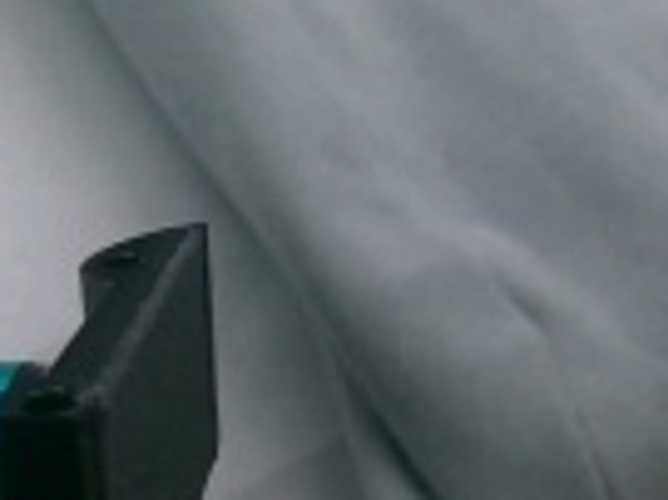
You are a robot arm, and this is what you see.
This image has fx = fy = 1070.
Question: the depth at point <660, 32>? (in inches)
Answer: roughly 5.0 in

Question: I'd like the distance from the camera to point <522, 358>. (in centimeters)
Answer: roughly 9.2 cm

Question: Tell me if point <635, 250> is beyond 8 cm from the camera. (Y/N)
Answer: Y

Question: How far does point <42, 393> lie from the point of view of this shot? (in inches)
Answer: roughly 2.8 in

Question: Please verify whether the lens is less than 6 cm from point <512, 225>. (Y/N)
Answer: N

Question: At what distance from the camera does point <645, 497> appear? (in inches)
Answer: roughly 3.6 in

